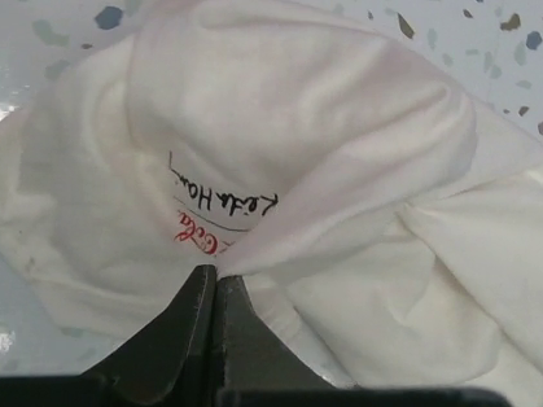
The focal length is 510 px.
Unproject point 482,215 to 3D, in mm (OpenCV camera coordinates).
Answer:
(132, 8, 323)

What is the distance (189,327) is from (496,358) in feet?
0.940

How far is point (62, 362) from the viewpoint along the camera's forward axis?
0.258 meters

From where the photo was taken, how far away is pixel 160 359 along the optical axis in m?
0.083

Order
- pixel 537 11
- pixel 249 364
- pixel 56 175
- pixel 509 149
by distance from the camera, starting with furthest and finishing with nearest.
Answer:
1. pixel 537 11
2. pixel 509 149
3. pixel 56 175
4. pixel 249 364

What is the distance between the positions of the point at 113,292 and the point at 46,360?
53 mm

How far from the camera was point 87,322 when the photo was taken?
260 millimetres

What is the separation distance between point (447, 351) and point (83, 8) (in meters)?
0.289

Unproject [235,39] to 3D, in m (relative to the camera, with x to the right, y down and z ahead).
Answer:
(-0.014, -0.065, 0.198)

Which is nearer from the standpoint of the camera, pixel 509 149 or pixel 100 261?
pixel 100 261

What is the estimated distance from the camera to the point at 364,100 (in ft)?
0.610

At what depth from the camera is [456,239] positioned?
31.3 centimetres

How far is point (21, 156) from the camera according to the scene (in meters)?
0.236

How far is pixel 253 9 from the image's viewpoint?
0.209 meters

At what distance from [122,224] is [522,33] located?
0.312 meters

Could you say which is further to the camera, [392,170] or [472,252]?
[472,252]

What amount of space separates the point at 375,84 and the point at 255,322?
0.381 ft

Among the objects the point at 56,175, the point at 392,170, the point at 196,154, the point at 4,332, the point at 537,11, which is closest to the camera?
the point at 392,170

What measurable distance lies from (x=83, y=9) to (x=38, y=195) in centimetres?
10.6

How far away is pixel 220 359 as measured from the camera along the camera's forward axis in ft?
0.275

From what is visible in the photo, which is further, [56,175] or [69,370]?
[69,370]

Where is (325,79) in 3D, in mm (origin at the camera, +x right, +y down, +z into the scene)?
(20, -47, 191)

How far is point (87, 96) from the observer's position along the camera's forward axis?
20.7 centimetres
